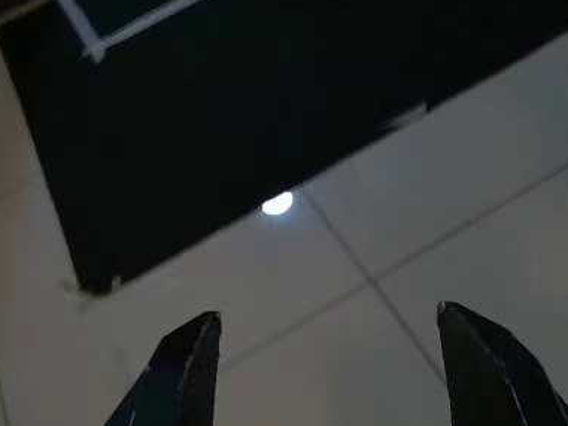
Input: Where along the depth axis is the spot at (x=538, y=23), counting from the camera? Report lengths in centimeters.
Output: 107.4 cm
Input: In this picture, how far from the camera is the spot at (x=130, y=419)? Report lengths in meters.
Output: 0.077 m
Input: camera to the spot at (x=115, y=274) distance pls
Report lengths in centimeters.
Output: 97.5 cm
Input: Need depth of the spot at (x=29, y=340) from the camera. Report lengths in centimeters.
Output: 94.5 cm
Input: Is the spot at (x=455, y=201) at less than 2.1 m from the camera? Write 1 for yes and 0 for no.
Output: 1
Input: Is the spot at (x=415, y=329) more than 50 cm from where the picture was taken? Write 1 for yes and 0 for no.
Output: 1
